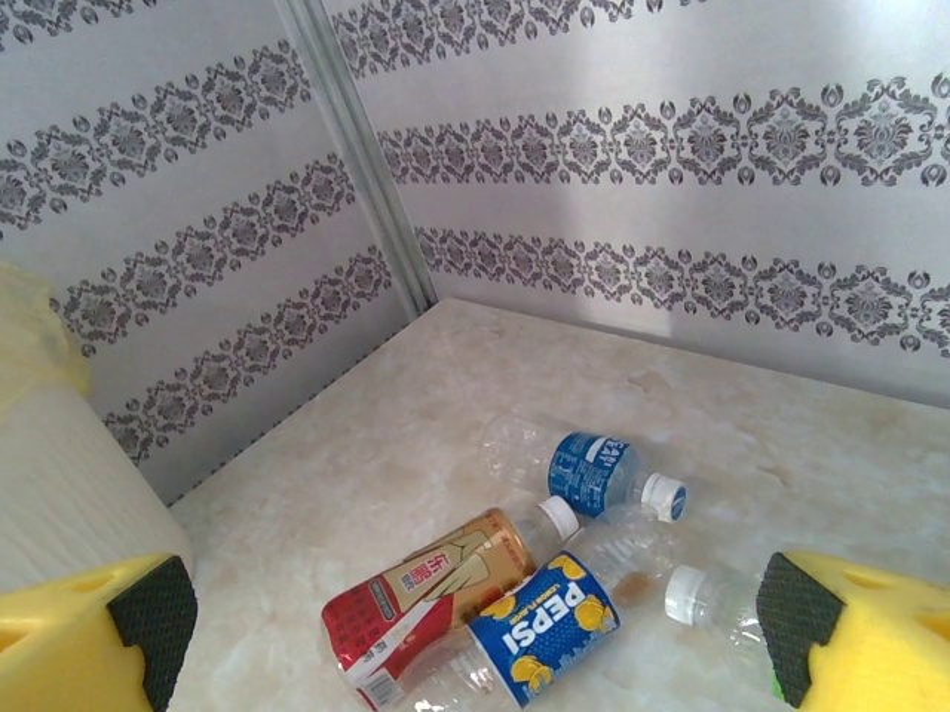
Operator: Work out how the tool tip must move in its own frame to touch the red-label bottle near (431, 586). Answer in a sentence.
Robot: Measured from the fingertips in gripper coordinates, the red-label bottle near (431, 586) lies 1.1 inches to the left, 8.5 inches down and 8.0 inches forward.
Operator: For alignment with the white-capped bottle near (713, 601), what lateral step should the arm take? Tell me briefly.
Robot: About 5.5 inches to the right.
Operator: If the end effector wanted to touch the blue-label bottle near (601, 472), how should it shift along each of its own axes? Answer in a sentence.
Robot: You'd move 3.6 inches to the right, 7.0 inches down and 10.6 inches forward.
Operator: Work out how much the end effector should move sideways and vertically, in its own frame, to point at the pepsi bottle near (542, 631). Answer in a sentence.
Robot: The alignment correction needed for the pepsi bottle near (542, 631) in the gripper's own frame is 1.5 inches to the right and 8.3 inches down.
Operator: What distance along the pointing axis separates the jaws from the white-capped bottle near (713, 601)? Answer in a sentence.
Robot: The white-capped bottle near (713, 601) is 6.9 inches ahead.
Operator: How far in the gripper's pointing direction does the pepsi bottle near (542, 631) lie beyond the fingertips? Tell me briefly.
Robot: Looks like 6.5 inches.
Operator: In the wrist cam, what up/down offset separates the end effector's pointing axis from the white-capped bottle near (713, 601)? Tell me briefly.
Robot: Target offset 7.9 inches down.
